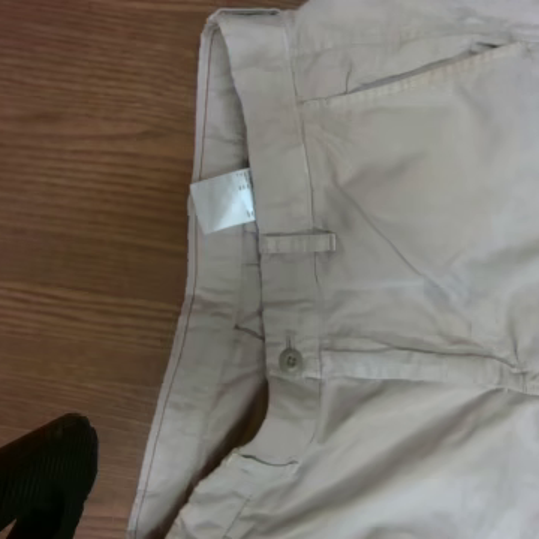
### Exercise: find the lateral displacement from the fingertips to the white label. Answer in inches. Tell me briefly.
3 inches to the left, roughly.

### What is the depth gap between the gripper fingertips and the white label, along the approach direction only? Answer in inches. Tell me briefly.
Around 11 inches to go.

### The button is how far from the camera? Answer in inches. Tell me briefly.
I'd estimate 15 inches.

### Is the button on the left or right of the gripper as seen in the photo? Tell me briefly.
Going by the photo, left.

